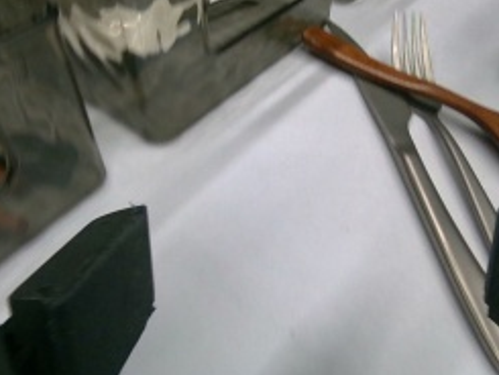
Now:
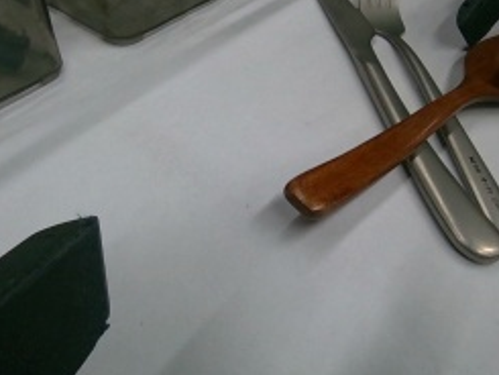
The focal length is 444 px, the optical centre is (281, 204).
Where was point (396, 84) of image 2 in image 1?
[434, 175]
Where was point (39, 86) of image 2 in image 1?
[86, 199]
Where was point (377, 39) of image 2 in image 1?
[415, 120]
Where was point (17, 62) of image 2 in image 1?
[65, 184]
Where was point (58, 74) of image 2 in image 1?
[102, 184]
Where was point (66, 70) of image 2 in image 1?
[109, 177]
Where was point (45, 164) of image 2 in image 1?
hidden
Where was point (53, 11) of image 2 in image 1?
[95, 111]
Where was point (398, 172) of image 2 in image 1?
[438, 283]
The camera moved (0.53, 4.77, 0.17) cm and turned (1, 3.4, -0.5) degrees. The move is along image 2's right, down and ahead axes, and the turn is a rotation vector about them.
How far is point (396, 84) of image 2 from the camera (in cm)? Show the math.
Match in image 1: (434, 175)
Lens distortion: small
Without the rotation = (434, 175) rotated by (-1, -3.4, 0.5) degrees = (405, 184)
Parallax in y = 184 - 84 = 100 px
Pixels from centre = 184 - 204 = -20 px
Depth = (focal length · move down - pixels from centre · move ahead) / parallax = (444 · 4.77 - (-20) · 0.17) / 100 = (2117.88 - (-3.4)) / 100 = 2121.28 / 100 = 21.2 cm
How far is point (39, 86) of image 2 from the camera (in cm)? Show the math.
Match in image 1: (86, 199)
Lens distortion: small
Without the rotation = (86, 199) rotated by (-1, -3.4, 0.5) degrees = (54, 205)
Parallax in y = 205 - 86 = 119 px
Pixels from centre = 205 - 204 = 1 px
Depth = (focal length · move down - pixels from centre · move ahead) / parallax = (444 · 4.77 - 1 · 0.17) / 119 = (2117.88 - 0.17) / 119 = 2117.71 / 119 = 17.8 cm
